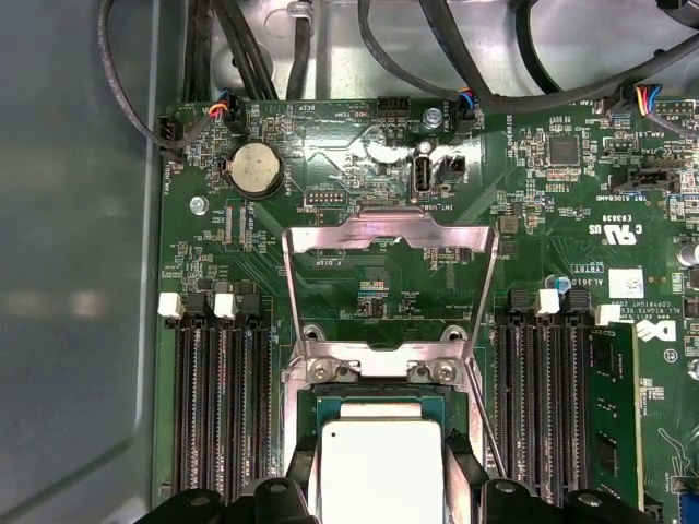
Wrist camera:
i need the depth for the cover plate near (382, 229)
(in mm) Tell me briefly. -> The depth of the cover plate near (382, 229) is 169 millimeters.
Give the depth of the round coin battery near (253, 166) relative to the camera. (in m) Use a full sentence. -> From the viewpoint of this photo, the round coin battery near (253, 166) is 0.170 meters away.
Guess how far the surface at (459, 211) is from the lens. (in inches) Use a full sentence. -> In camera coordinates, the surface at (459, 211) has a depth of 6.7 inches.
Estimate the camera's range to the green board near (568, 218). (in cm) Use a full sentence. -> Looking through the camera, the green board near (568, 218) is about 16.9 centimeters away.
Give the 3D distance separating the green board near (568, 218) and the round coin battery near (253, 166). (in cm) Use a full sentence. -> Measured in 3D, the distance from the green board near (568, 218) to the round coin battery near (253, 166) is 12.5 centimeters.
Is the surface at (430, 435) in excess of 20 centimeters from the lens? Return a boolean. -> false
